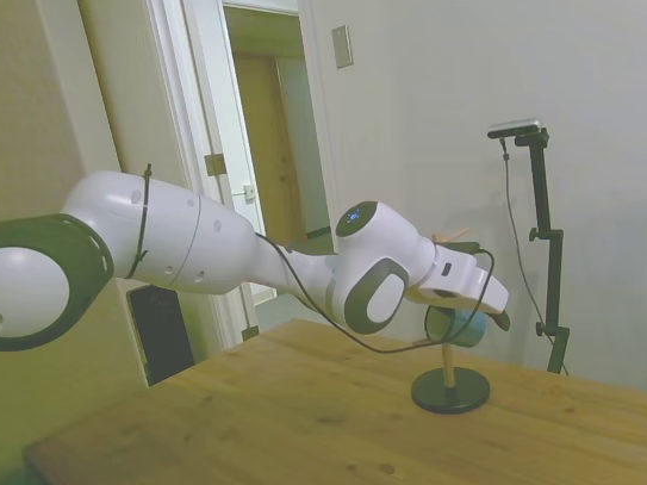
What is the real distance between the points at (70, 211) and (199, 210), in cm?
11.1
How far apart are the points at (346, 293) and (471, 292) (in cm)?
18.3
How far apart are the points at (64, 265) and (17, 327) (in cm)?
5.4
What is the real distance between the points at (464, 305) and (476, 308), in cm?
2.2
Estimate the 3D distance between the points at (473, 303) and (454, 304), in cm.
5.2
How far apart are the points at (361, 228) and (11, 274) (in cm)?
37.5
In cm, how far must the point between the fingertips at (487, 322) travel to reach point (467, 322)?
4.1
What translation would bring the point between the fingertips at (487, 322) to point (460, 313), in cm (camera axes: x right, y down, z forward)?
-4.6, -1.3, 1.4
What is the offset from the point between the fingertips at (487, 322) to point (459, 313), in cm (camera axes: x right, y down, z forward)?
-4.9, -1.4, 1.2
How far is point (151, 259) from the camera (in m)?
0.448
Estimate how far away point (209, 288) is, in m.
0.501
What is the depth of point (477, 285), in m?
0.664
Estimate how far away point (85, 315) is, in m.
0.387
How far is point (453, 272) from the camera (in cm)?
66.3
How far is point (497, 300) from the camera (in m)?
0.677
